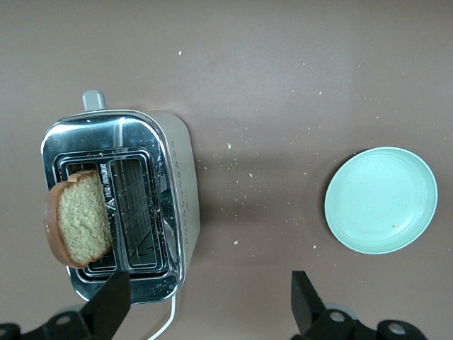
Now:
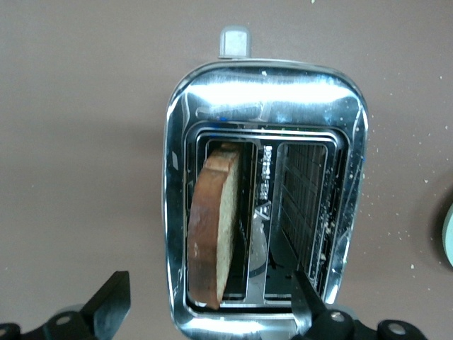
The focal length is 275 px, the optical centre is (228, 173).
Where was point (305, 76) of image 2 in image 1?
[112, 119]
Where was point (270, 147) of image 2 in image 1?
[104, 164]
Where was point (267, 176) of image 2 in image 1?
[107, 182]
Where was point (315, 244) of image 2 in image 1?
[151, 224]
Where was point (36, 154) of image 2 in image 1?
[7, 190]
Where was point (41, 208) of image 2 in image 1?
[15, 229]
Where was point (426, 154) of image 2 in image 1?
[299, 151]
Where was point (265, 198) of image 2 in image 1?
[110, 196]
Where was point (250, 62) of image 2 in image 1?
[81, 115]
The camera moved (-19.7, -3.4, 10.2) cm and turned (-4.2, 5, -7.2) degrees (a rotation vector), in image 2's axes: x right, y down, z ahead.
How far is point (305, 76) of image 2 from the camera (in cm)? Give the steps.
In image 1: (112, 119)
Lens distortion: small
With the camera's turn undone = (112, 119) rotated by (4.2, -5, 7.2) degrees = (90, 78)
Parallax in x = 90 - 305 = -215 px
Pixels from centre = 90 - 228 = -138 px
Depth = (focal length * move right - pixels from centre * move ahead) / parallax = (275 * (-19.7) - (-138) * 10.2) / (-215) = (-5417.5 - (-1407.6)) / (-215) = -4009.9 / (-215) = 18.7 cm
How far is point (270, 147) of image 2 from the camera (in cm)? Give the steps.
In image 1: (104, 164)
Lens distortion: small
With the camera's turn undone = (104, 164) rotated by (4.2, -5, 7.2) degrees = (76, 125)
Parallax in x = 76 - 270 = -194 px
Pixels from centre = 76 - 228 = -152 px
Depth = (focal length * move right - pixels from centre * move ahead) / parallax = (275 * (-19.7) - (-152) * 10.2) / (-194) = (-5417.5 - (-1550.4)) / (-194) = -3867.1 / (-194) = 19.9 cm
